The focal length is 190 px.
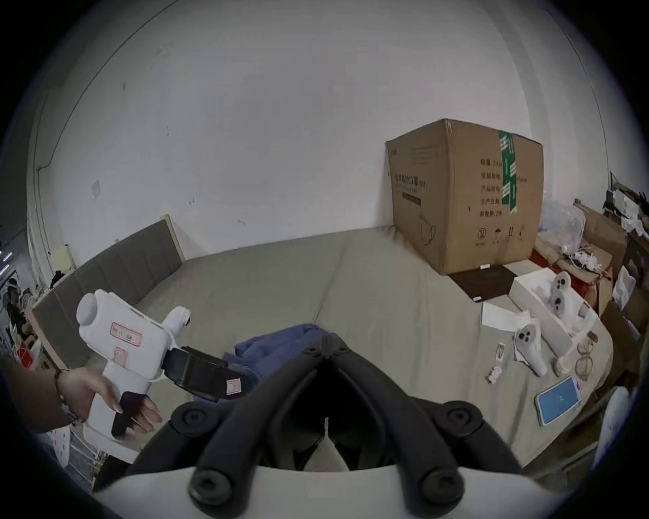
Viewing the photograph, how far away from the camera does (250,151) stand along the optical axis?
925 mm

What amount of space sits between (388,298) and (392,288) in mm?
48

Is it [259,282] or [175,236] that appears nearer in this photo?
[259,282]

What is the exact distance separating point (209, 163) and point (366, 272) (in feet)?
3.594

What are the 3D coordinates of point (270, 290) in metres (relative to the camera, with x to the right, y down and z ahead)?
(-0.189, 0.107, 0.658)

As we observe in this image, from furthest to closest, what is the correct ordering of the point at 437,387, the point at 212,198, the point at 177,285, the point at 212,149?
1. the point at 212,198
2. the point at 212,149
3. the point at 177,285
4. the point at 437,387

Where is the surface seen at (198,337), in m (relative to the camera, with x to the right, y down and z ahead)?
(-0.383, 0.235, 0.473)

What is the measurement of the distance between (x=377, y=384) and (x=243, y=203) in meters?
1.184

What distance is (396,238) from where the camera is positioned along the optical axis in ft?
2.972

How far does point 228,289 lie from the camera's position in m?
0.705

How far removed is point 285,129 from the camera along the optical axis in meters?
0.878

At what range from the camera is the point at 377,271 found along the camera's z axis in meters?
0.654

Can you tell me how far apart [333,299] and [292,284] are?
18.4 centimetres

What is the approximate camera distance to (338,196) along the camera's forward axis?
3.427 ft

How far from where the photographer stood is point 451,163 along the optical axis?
0.414m

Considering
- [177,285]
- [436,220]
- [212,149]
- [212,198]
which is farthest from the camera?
[212,198]

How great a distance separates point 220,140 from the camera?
882mm

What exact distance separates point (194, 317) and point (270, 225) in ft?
2.318

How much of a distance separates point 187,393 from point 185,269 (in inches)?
37.83

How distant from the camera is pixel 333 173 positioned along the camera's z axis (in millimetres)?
988

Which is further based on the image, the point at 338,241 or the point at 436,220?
the point at 338,241

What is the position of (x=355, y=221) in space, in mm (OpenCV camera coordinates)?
(183, -226, 1104)
